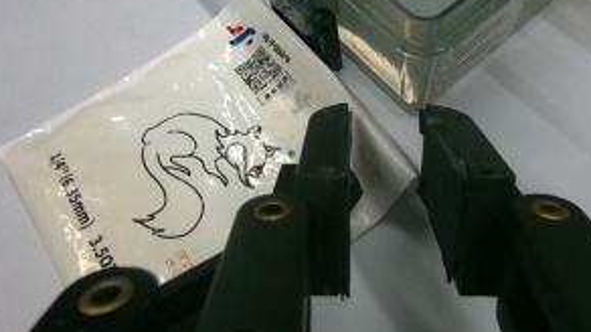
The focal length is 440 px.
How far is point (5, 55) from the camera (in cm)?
14.1
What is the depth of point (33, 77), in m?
0.136
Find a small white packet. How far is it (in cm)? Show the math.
Pixel: (136, 171)
Edge pixels: (59, 269), (341, 86)
Apparent size = √((341 − 59)² + (269 − 86)²) = 336 px
Actual size ≈ 8.3 cm
Depth = focal length × actual size / apparent size = 440 × 8.3 / 336 = 10.9 cm
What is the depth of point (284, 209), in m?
0.065
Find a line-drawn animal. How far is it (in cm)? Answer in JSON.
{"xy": [193, 150], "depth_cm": 11.5}
